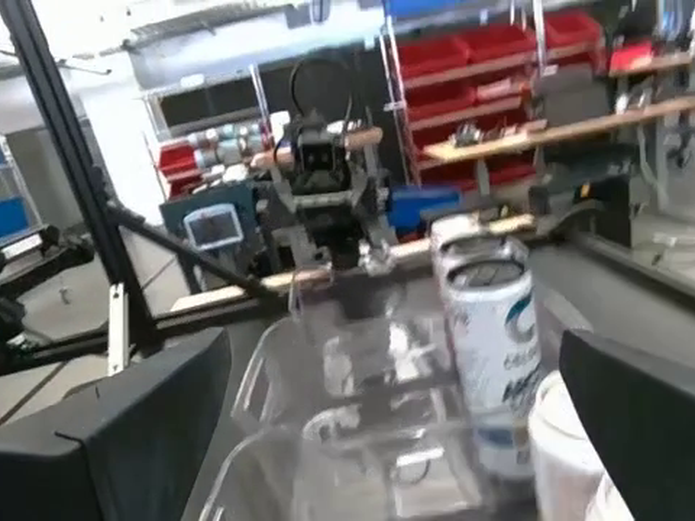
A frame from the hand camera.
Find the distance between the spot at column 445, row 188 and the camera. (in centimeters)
It's 311.1 cm away.

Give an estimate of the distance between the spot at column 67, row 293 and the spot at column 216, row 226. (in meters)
2.456 m

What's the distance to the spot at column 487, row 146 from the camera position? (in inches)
Somewhere near 112.0 in.

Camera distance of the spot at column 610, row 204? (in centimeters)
Somewhere near 246.0 cm.

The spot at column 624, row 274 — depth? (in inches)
That's 24.7 in.

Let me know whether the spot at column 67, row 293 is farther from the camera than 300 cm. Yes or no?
yes

